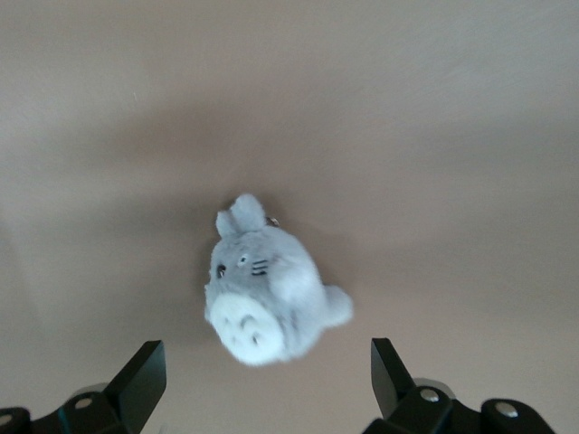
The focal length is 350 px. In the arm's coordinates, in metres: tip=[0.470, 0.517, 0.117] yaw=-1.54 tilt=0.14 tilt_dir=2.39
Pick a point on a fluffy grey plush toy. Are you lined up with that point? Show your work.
Fluffy grey plush toy: at (270, 307)
Where the gripper would land: (276, 316)
Error right in the image ≈ -0.004 m
Error up in the image ≈ 0.005 m
Image right, in the arm's axes = (cos(yaw), sin(yaw)) = (cos(-1.54), sin(-1.54)) = (0.031, -1.000)
Image up, in the arm's axes = (-sin(yaw), cos(yaw)) = (1.000, 0.031)
Move = error right × image right + error up × image up = -0.004 × (0.031, -1.000) + 0.005 × (1.000, 0.031) = (0.005, 0.004) m
Goal = tip + move = (0.470, 0.517) + (0.005, 0.004) = (0.475, 0.521) m
Distance to move = √(0.005² + 0.004²) = 0.006 m
Lined up (within 0.02 m)? 0.006 < 0.02, so yes
